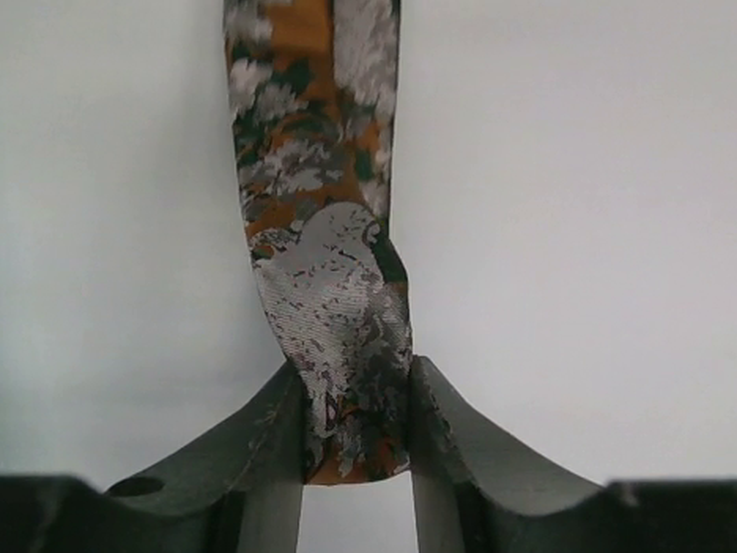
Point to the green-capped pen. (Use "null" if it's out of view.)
null

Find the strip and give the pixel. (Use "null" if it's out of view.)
(320, 107)

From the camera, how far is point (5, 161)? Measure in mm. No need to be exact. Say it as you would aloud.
two hundred seventeen millimetres

